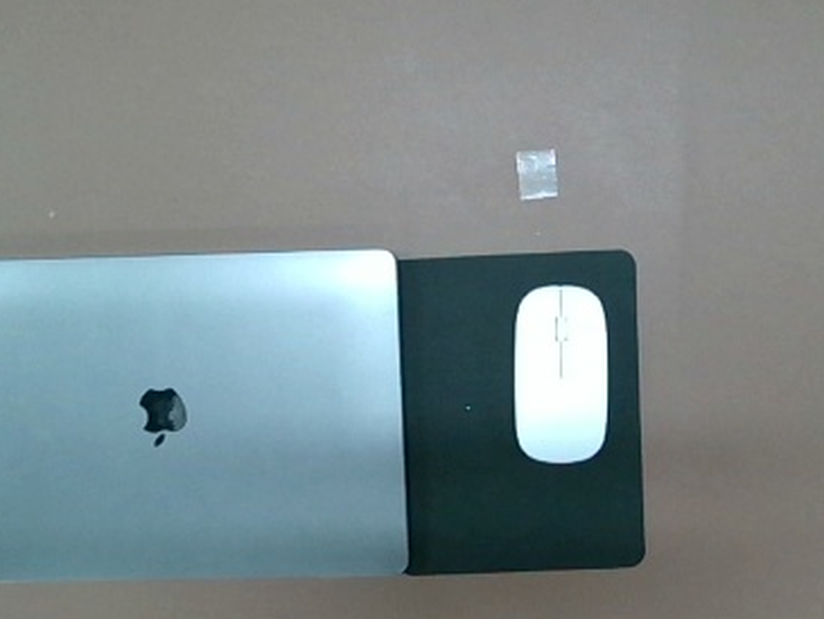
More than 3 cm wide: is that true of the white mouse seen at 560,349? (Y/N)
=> Y
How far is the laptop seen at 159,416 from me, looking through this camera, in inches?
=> around 22.0 in
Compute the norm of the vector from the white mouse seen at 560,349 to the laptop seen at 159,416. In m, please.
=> around 0.260 m
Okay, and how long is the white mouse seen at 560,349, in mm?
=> around 113 mm
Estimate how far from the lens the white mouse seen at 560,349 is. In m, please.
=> around 0.560 m
